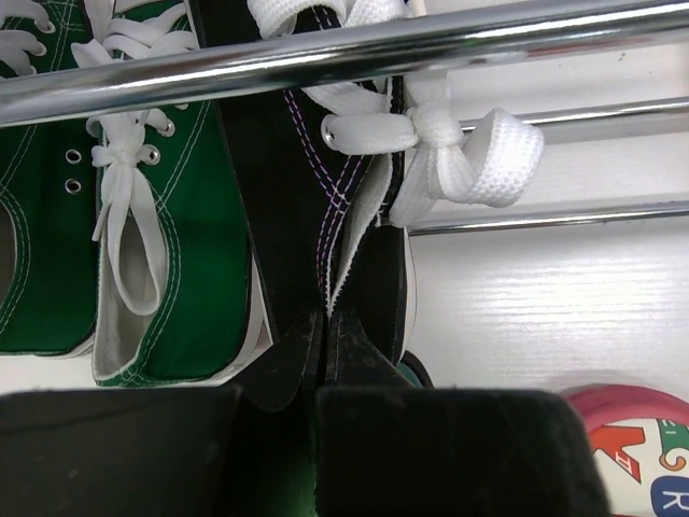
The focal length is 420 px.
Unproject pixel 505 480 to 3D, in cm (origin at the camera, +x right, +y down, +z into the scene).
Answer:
(1.1, 1.5, 3.0)

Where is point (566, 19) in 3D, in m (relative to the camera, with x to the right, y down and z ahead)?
(0.044, -0.049, 0.084)

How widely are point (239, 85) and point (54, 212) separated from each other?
6.72 inches

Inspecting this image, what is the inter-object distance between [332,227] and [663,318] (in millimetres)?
216

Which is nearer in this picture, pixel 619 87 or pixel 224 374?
pixel 224 374

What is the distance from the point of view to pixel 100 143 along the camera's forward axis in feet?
0.592

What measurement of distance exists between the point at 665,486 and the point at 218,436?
245 mm

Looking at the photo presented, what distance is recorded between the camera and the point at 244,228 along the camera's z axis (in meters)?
0.215

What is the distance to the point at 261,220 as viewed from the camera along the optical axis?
0.459 feet

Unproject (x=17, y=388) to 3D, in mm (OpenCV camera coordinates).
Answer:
(-232, 87, 294)

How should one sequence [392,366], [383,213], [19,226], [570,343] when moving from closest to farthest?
[392,366]
[383,213]
[19,226]
[570,343]

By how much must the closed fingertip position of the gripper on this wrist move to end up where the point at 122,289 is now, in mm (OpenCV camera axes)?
(-93, -5, 34)

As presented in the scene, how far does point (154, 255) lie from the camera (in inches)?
7.55

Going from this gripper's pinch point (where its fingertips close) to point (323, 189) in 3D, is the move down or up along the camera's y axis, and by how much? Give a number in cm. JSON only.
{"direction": "up", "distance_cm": 3.9}

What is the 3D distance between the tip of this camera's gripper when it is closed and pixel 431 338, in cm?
12.3

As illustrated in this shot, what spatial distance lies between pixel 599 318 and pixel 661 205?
77mm

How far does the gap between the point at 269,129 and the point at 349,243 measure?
1.74 inches

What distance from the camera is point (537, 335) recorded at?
0.245 metres

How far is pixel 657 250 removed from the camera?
242 mm

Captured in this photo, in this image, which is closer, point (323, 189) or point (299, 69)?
point (299, 69)

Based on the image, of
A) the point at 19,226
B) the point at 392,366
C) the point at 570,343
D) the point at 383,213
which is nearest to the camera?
the point at 392,366

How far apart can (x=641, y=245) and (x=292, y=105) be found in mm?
225

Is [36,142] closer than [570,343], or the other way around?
[36,142]

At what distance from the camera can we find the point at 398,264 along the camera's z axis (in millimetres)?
139

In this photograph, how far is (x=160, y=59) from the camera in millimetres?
91

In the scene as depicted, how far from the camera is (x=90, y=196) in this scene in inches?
8.91

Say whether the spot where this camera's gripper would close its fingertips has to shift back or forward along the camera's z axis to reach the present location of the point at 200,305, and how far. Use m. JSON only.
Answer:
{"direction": "forward", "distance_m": 0.045}
